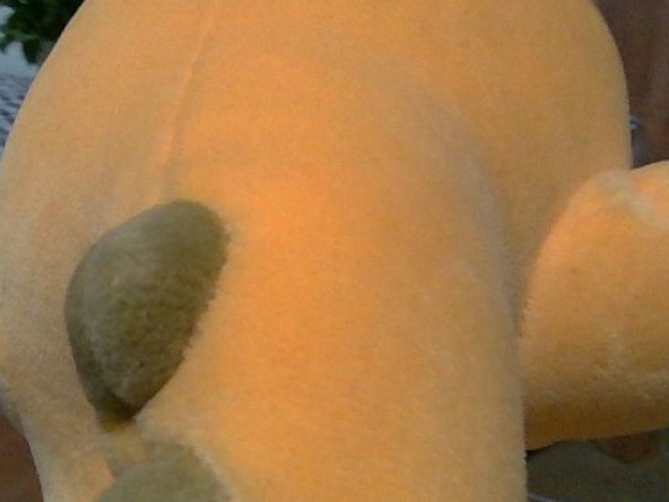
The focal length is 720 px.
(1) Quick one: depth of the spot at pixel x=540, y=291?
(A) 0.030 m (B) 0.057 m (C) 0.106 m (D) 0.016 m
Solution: C
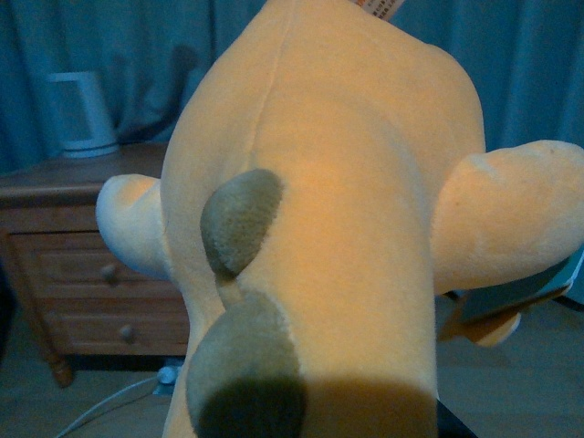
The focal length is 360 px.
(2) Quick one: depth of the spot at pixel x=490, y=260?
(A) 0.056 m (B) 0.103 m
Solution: B
